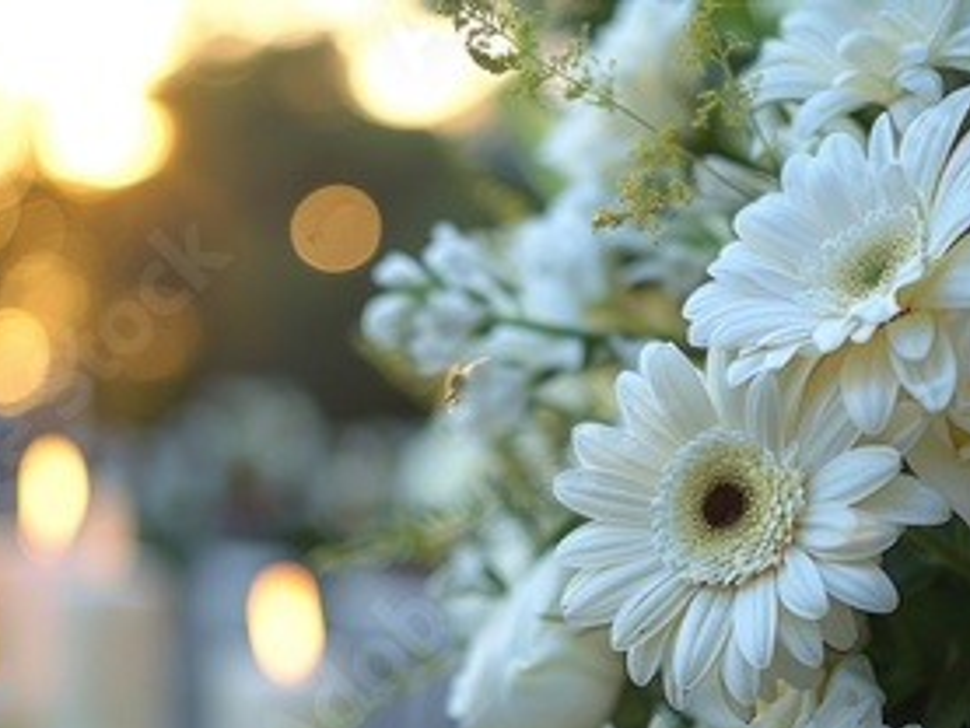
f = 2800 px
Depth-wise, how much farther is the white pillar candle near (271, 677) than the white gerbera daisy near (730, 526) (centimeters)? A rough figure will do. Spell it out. fifty-six centimetres
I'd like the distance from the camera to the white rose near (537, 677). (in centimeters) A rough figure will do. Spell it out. seventy-eight centimetres
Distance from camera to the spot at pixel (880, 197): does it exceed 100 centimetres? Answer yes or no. no
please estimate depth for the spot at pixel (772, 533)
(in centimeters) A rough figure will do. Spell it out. sixty-nine centimetres
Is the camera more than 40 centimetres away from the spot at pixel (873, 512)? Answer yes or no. yes
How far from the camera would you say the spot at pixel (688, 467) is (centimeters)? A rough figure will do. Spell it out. seventy centimetres
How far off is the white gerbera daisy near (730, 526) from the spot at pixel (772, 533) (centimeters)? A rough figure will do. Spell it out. one centimetre
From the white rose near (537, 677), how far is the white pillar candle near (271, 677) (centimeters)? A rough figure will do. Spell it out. forty-nine centimetres
